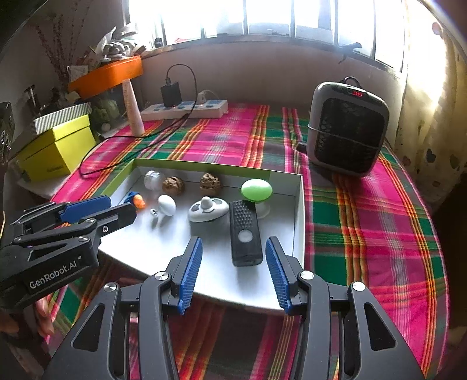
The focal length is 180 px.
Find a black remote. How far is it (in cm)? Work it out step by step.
Pixel: (245, 240)
Edge pixels: (230, 234), (259, 231)
Size in pixels = sqrt((259 - 230)^2 + (234 - 231)^2) = 29 px
True size: about 2.6 cm
Depth = focal length * true size / size in pixels = 180 * 2.6 / 29 = 16.1 cm
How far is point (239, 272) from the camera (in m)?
0.157
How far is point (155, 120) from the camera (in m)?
0.441
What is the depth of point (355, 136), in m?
0.189
